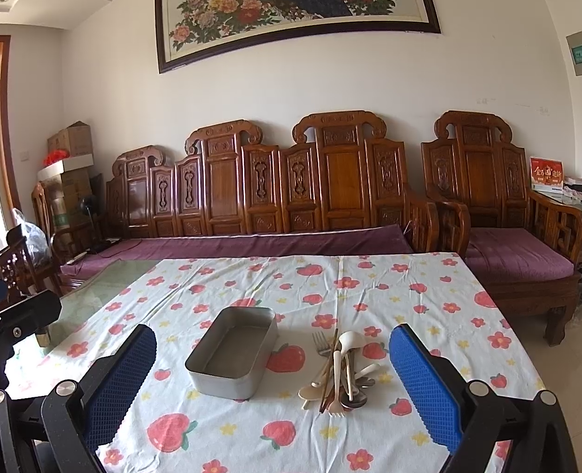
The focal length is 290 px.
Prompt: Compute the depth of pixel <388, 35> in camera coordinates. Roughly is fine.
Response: 128 cm

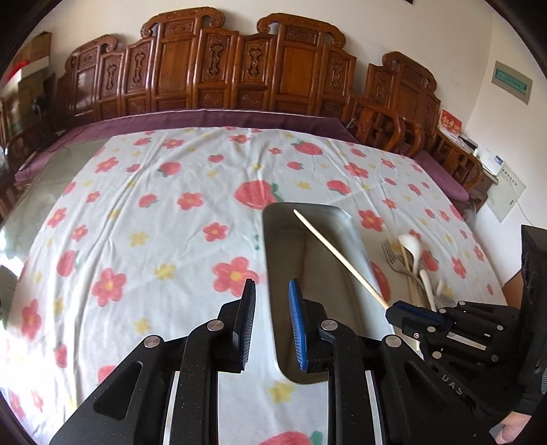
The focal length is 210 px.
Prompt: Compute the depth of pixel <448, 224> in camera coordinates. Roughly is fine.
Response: 41 cm

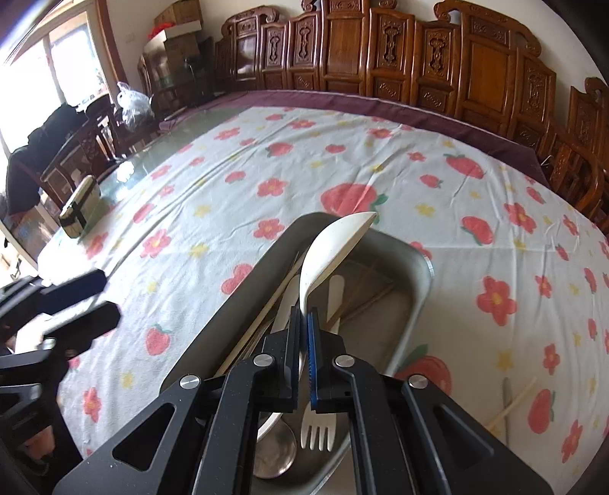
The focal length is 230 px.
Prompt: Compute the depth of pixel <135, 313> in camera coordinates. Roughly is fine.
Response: 22 cm

